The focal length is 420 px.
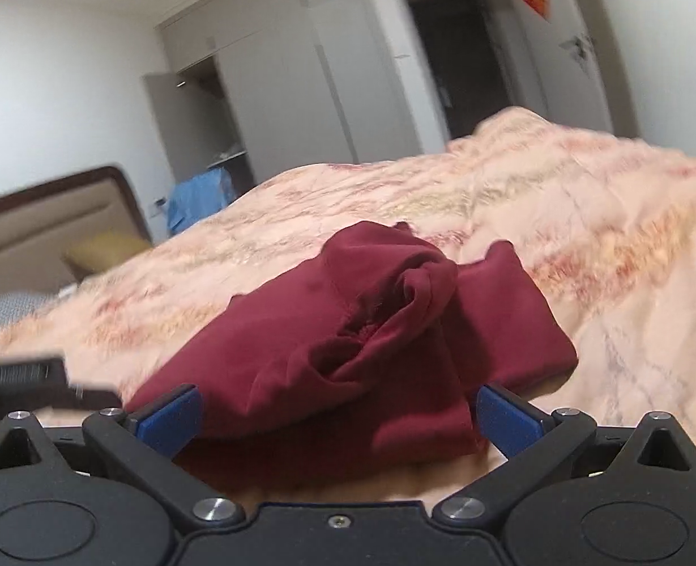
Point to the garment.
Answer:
[369, 348]

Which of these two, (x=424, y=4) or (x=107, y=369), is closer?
(x=107, y=369)

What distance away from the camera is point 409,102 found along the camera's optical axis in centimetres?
271.0

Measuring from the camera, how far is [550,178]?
55.6 cm

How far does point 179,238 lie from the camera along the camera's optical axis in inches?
57.10

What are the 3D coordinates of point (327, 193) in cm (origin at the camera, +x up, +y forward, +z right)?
(29.4, 137.2, -6.8)

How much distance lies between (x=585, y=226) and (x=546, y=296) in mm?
123

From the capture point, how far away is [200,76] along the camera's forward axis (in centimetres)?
318.5

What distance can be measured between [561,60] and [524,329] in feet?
8.24

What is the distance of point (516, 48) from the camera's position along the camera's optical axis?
10.968 ft

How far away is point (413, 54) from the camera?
2.58m

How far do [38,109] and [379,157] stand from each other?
2.26 metres

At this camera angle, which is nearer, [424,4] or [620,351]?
[620,351]

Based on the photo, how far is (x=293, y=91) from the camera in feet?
9.30

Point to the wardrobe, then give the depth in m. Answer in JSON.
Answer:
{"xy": [290, 59], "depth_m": 2.749}

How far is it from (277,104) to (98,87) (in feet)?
4.27

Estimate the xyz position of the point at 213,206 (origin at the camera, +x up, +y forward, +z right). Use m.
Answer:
(0.511, 2.713, -0.895)

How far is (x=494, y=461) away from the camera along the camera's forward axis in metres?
0.18

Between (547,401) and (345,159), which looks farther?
(345,159)
